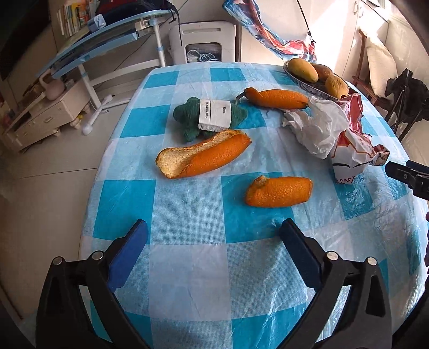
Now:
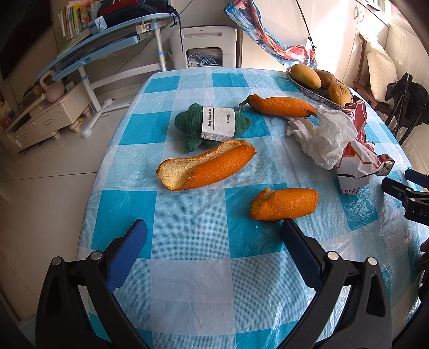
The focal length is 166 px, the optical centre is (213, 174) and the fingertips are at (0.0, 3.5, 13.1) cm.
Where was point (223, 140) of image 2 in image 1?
[219, 130]
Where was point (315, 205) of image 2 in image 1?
[309, 193]
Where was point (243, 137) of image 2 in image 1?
[240, 128]
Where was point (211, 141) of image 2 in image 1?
[207, 132]
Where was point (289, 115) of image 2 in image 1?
[285, 107]
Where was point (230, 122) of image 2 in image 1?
[226, 113]
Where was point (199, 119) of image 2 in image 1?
[196, 111]
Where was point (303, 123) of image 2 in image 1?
[298, 115]
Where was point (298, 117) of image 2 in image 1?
[293, 109]
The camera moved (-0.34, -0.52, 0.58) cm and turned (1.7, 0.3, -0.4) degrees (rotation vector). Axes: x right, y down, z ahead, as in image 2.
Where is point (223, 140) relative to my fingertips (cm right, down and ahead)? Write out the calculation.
Match in image 1: (219, 130)
Lens distortion: small
Without the rotation = (219, 130) rotated by (-1.7, -0.3, 0.4) degrees = (218, 135)
Parallax in x = 218 - 223 = -5 px, too small to triangulate
Depth ≈ 14.4 cm
Right of the camera = (x - centre x) × depth / focal length = (223 - 213) × 14.4 / 166 = 0.9 cm
Down from the camera = (y - centre y) × depth / focal length = (140 - 174) × 14.4 / 166 = -2.9 cm
Offset = (right, down, depth) - fingertips = (0.9, -2.9, 14.4) - (0.0, 3.5, 13.1) = (0.9, -6.4, 1.3) cm
If I closed now, would that point be between the fingertips? no
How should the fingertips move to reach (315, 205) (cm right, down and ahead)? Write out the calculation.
Match in image 1: (309, 193)
Lens distortion: too large to triangulate
Depth ≈ 10.6 cm
Right of the camera ≈ 7.7 cm
Down from the camera ≈ 2.4 cm
Offset = (right, down, depth) - fingertips = (7.7, 2.4, 10.6) - (0.0, 3.5, 13.1) = (7.7, -1.1, -2.5) cm
If I closed now, would that point be between the fingertips? no
